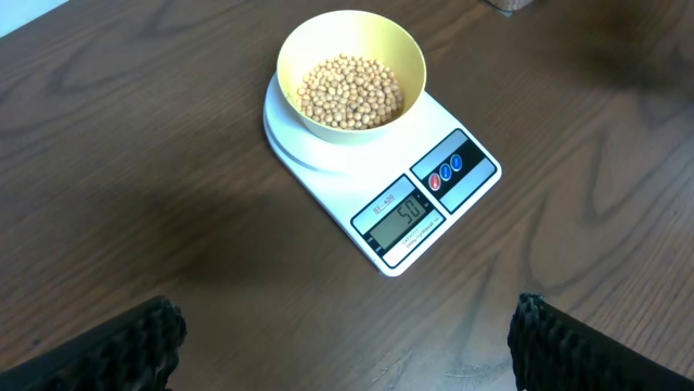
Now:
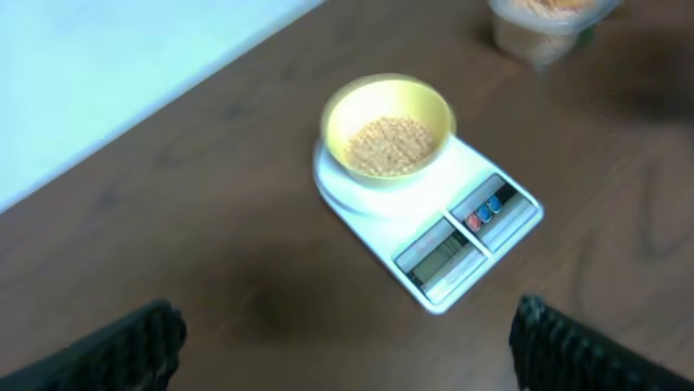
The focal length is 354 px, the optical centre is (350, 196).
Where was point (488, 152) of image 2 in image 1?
[450, 104]
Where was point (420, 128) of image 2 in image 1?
[384, 72]
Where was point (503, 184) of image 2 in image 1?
[465, 140]
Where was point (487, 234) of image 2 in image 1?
[446, 193]
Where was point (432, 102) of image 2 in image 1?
[401, 44]
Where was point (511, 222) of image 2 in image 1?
[470, 181]
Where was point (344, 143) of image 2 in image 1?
[296, 82]
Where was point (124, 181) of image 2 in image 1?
[4, 110]
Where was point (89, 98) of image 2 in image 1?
out of view
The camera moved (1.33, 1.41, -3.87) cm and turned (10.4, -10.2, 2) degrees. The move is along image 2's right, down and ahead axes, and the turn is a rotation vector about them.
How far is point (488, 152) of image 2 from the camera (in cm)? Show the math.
Match in image 1: (450, 104)
Lens distortion: small
Corrected for the turn = (450, 104) rotated by (-10.4, 10.2, -2) degrees = (516, 162)
Parallax in x = 516 − 488 = 28 px
Pixels from centre = 516 − 350 = 166 px
Depth = (focal length × move right − pixels from centre × move ahead) / parallax = (354 × 1.33 − 166 × (-3.87)) / 28 = (470.82 − (-642.42)) / 28 = 1113.24 / 28 = 39.8 cm
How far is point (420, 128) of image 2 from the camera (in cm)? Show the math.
Match in image 1: (384, 72)
Lens distortion: small
Corrected for the turn = (384, 72) rotated by (-10.4, 10.2, -2) degrees = (443, 136)
Parallax in x = 443 − 420 = 23 px
Pixels from centre = 443 − 350 = 93 px
Depth = (focal length × move right − pixels from centre × move ahead) / parallax = (354 × 1.33 − 93 × (-3.87)) / 23 = (470.82 − (-359.91)) / 23 = 830.73 / 23 = 36.1 cm
